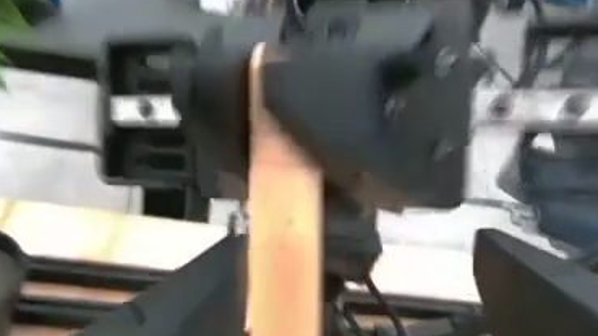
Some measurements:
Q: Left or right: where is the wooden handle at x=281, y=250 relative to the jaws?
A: left
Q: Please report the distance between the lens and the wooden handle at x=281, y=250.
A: 116mm
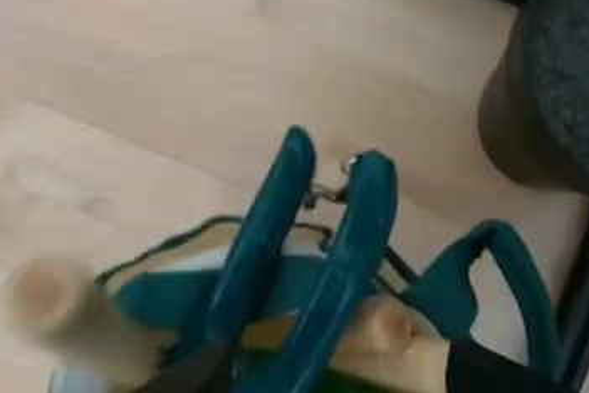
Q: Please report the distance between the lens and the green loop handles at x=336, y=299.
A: 158mm
